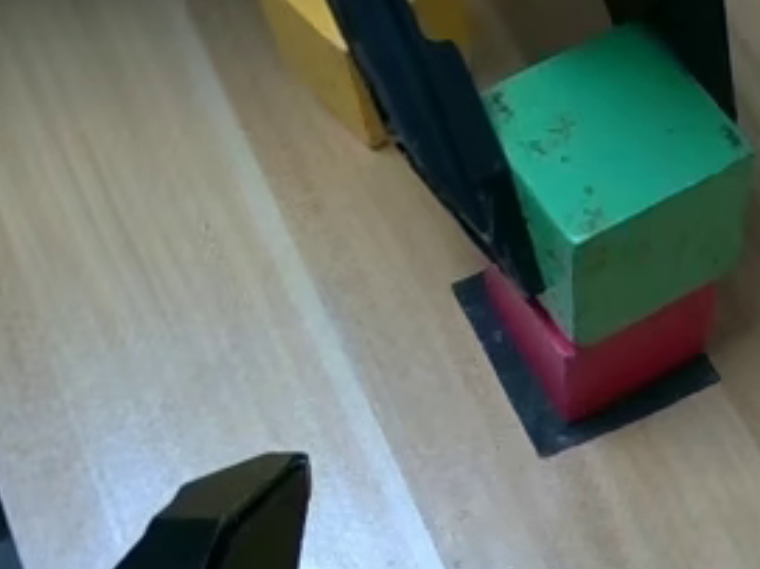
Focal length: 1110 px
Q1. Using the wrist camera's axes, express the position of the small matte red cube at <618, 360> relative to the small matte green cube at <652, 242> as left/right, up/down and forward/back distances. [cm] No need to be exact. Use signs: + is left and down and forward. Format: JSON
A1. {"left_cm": 0, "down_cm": 2, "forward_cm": 4}

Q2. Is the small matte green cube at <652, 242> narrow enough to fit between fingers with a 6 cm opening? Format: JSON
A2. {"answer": true}

